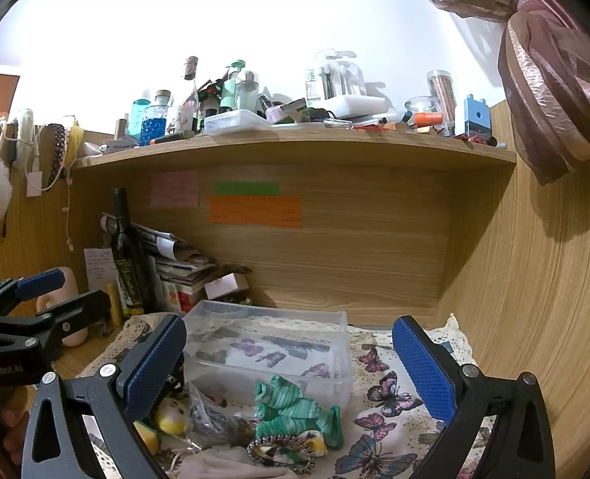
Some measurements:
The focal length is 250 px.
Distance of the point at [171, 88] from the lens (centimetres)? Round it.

51 cm or so.

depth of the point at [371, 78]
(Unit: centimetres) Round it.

Around 43 cm.

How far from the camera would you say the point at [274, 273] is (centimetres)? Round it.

53 cm or so.

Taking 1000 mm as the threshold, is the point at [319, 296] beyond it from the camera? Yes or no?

No

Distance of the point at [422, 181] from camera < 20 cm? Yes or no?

No

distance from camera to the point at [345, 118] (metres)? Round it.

Roughly 0.29 m from the viewpoint.

